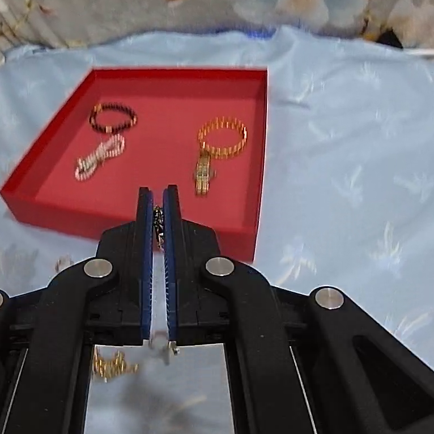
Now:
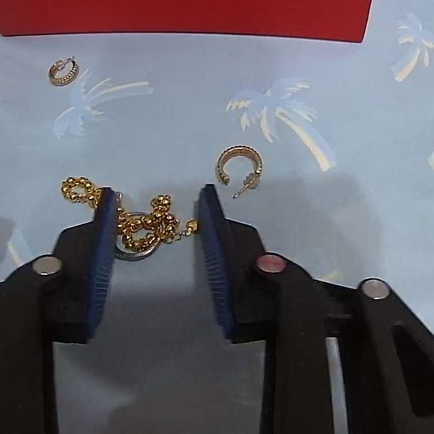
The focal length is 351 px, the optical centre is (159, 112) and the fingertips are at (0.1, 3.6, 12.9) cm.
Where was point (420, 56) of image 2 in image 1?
[293, 271]
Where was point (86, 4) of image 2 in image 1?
[79, 226]
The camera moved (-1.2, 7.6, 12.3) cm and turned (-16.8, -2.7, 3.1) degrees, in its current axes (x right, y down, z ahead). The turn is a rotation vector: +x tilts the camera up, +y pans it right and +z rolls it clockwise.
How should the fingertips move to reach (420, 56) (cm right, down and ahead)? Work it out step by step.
Match in image 1: (293, 271)
Lens distortion: too large to triangulate
Depth by eye ≈ 14.5 cm
Right of the camera ≈ 13.7 cm
Down from the camera ≈ -2.9 cm
Offset = (right, down, depth) − fingertips = (13.7, -2.9, 14.5) − (0.1, 3.6, 12.9) = (13.6, -6.5, 1.6) cm
If I closed now, would that point be between the fingertips? no
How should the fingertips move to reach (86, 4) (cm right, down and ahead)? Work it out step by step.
Match in image 1: (79, 226)
Lens distortion: too large to triangulate
Depth by eye ≈ 19.2 cm
Right of the camera ≈ -4.2 cm
Down from the camera ≈ -6.2 cm
Offset = (right, down, depth) − fingertips = (-4.2, -6.2, 19.2) − (0.1, 3.6, 12.9) = (-4.3, -9.8, 6.3) cm
If I closed now, would that point be between the fingertips? no
